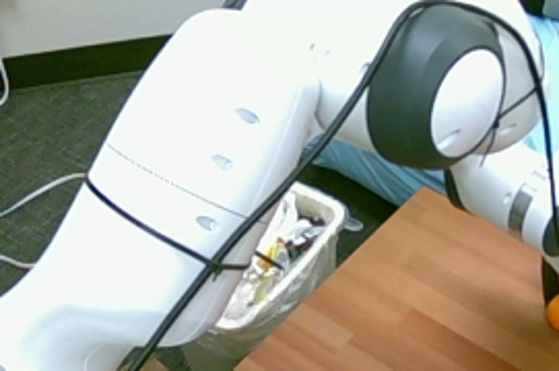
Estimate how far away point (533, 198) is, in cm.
85.2
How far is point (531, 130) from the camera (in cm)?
67.8
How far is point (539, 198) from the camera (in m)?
0.85
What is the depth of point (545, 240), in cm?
85.4
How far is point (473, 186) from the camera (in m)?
0.89
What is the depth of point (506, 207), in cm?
87.3
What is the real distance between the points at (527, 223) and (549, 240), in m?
0.03
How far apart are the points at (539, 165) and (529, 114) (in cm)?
22.0
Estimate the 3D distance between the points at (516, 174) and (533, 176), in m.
0.02
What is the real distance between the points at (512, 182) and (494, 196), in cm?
2.6
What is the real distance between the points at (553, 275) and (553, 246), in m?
0.25
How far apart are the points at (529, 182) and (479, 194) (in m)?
0.06
